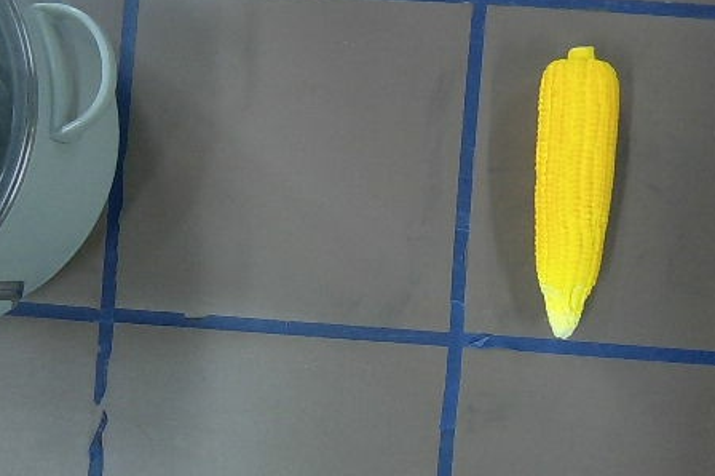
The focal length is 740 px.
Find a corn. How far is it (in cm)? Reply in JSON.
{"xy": [580, 90], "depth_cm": 47.1}
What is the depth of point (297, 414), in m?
0.523
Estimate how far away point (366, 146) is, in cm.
51.9
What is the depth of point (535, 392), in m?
0.519
